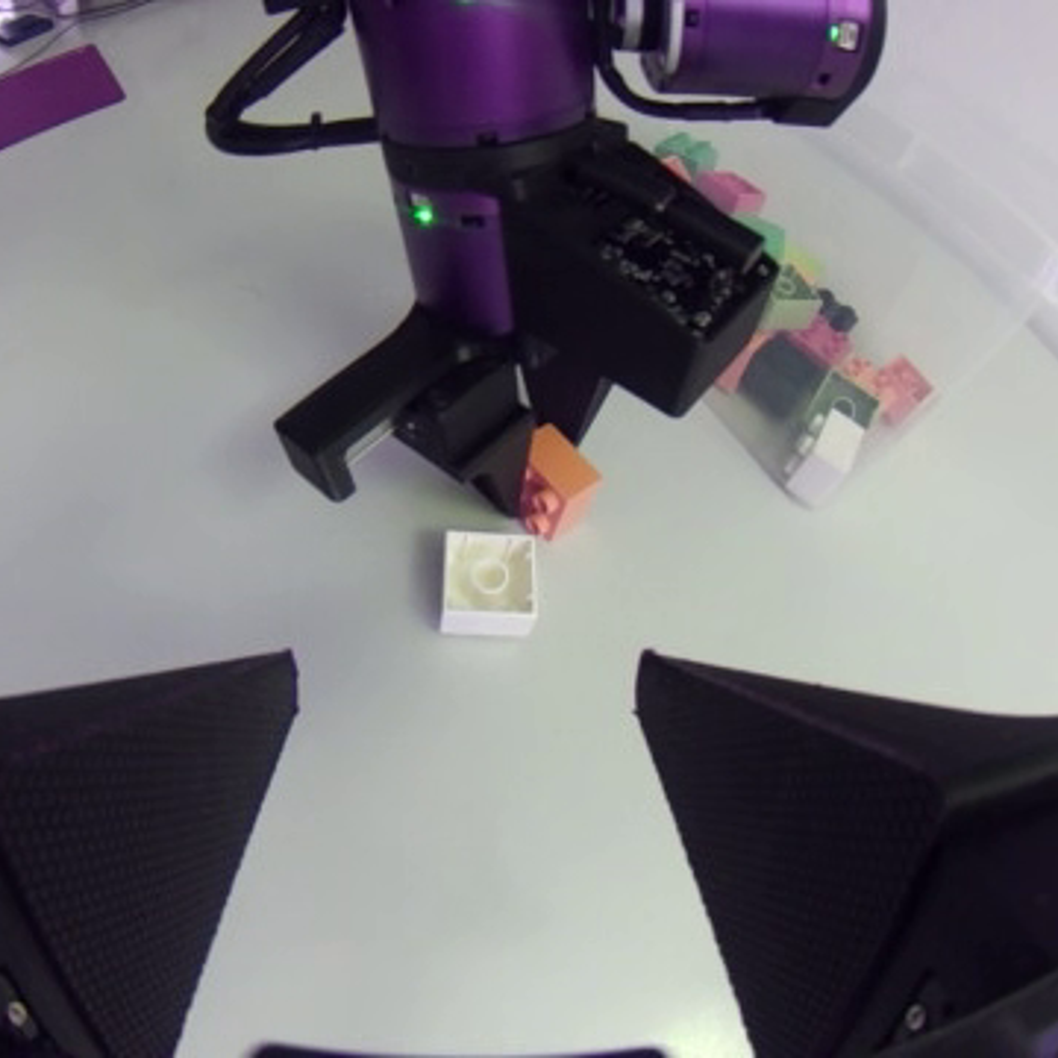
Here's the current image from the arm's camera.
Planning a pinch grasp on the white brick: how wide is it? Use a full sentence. The physical width of the white brick comes out to 1.3 inches.
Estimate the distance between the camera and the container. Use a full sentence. The distance between the lens and the container is 6.3 inches.
